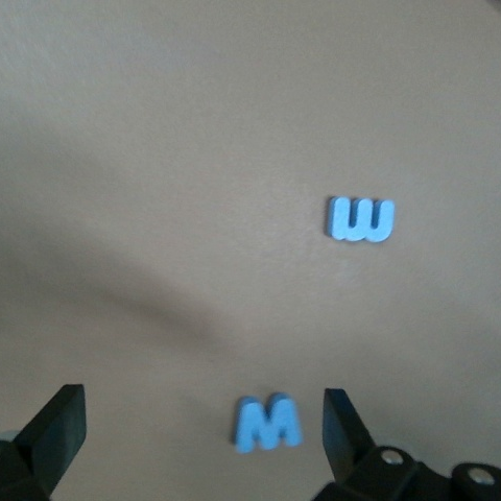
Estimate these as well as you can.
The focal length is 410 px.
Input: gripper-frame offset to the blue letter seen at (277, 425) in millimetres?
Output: right 38, down 46, forward 73
